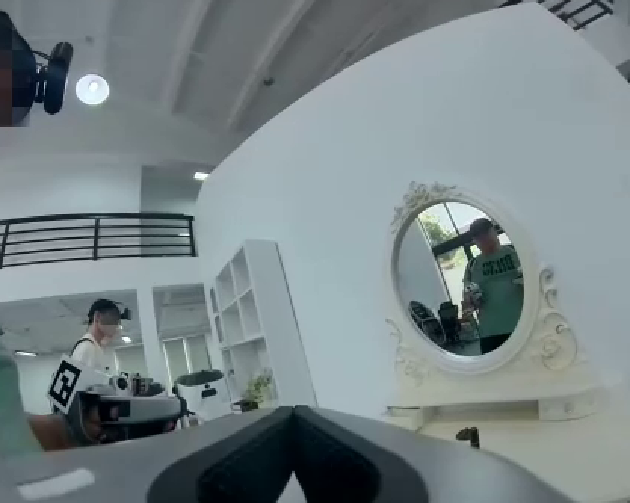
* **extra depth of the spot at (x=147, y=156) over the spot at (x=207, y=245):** 2.9 ft
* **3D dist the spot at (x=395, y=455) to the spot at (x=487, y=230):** 2.8 ft
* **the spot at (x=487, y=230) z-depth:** 2.3 ft
